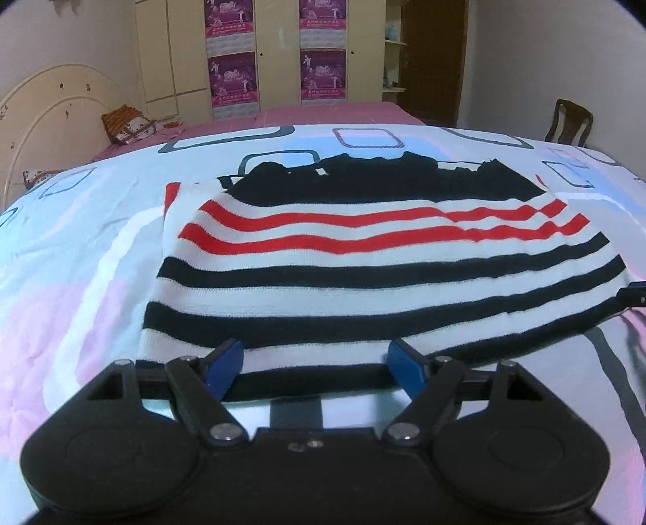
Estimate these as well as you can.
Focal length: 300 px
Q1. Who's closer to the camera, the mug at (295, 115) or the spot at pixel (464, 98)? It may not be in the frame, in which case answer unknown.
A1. unknown

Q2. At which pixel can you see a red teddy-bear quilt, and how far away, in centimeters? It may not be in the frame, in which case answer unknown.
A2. unknown

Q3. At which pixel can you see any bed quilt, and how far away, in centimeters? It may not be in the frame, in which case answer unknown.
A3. (81, 250), 23 centimeters

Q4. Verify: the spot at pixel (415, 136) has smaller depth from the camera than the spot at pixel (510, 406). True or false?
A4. false

